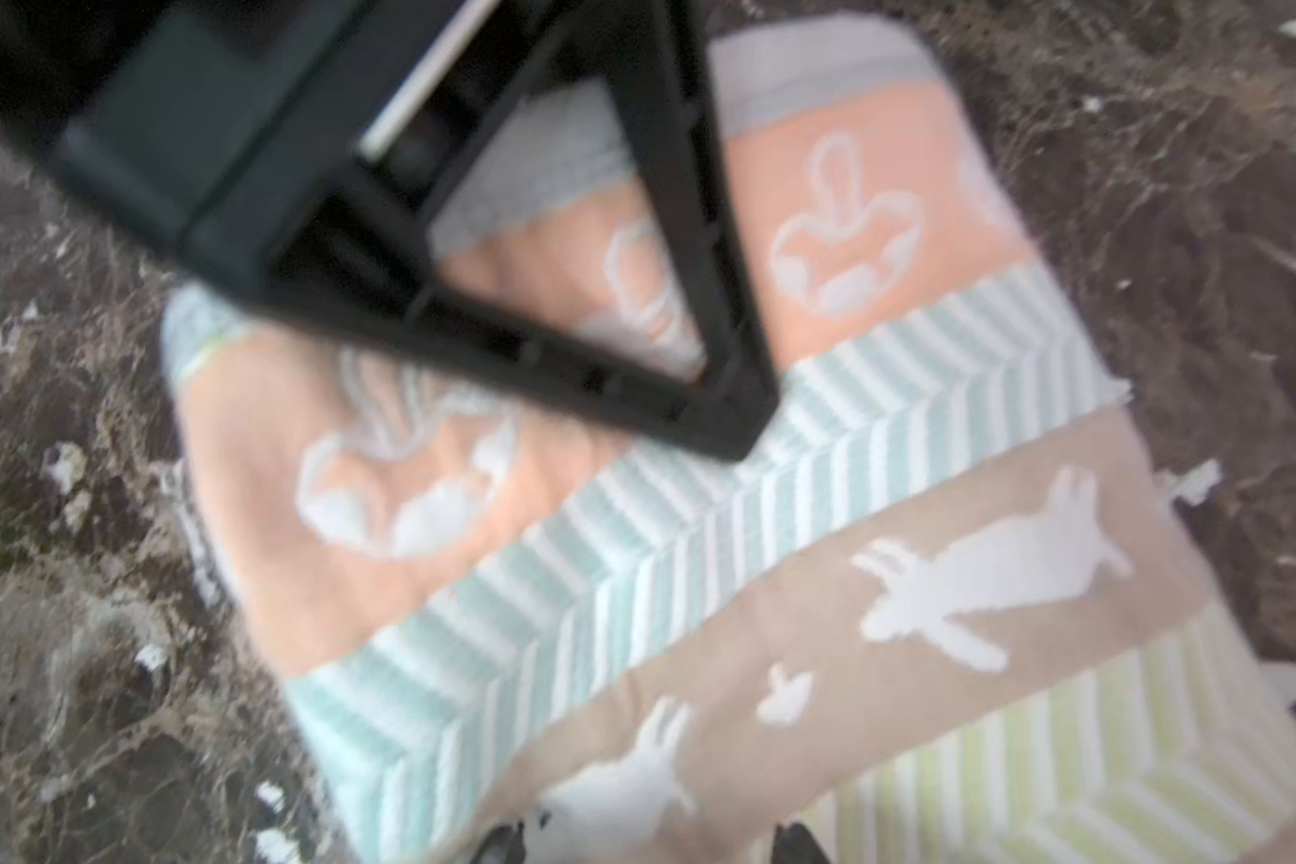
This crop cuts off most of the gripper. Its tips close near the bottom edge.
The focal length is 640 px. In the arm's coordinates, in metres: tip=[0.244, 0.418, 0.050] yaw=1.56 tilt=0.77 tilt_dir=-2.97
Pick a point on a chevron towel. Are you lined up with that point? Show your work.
Chevron towel: at (900, 635)
Where the gripper would land, going straight down: (647, 847)
Error right in the picture ≈ 0.043 m
Error up in the picture ≈ 0.030 m
Picture right, in the arm's axes = (cos(yaw), sin(yaw)) = (cos(1.56), sin(1.56)) = (0.011, 1.000)
Picture up, in the arm's axes = (-sin(yaw), cos(yaw)) = (-1.000, 0.011)
Move = error right · picture right + error up · picture up = 0.043 · (0.011, 1.000) + 0.030 · (-1.000, 0.011) = (-0.030, 0.043) m
New position = tip + move = (0.244, 0.418) + (-0.030, 0.043) = (0.214, 0.461) m
Distance to move = √((-0.030)² + 0.043²) = 0.052 m
Lined up (within 0.02 m)? 0.052 ≥ 0.02, so no
